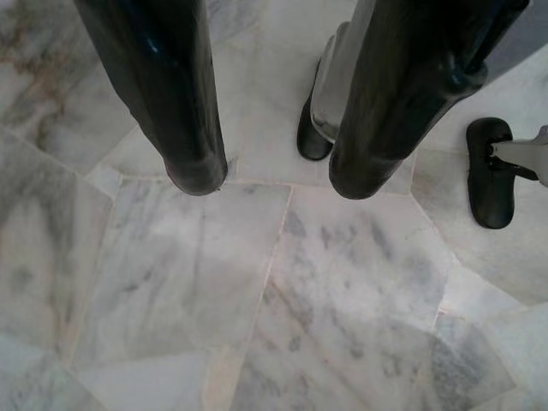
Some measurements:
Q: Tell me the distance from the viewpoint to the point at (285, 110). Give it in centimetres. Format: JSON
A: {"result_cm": 64}
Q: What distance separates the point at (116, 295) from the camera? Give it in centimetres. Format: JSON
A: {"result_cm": 65}
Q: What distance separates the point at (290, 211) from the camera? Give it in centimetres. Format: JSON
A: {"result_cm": 65}
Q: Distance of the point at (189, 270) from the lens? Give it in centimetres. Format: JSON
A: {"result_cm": 65}
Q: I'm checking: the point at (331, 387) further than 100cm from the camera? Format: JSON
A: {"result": false}
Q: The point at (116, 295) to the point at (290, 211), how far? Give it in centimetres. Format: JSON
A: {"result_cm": 36}
